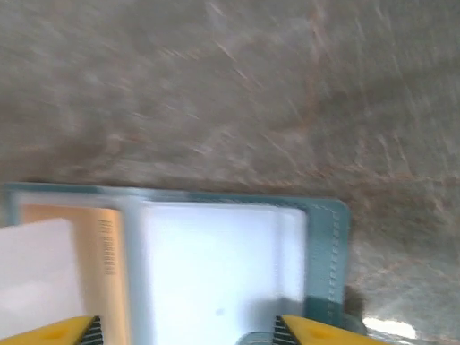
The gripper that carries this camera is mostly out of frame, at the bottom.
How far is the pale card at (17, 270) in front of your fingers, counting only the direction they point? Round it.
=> roughly 4 cm
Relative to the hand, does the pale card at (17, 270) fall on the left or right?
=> left
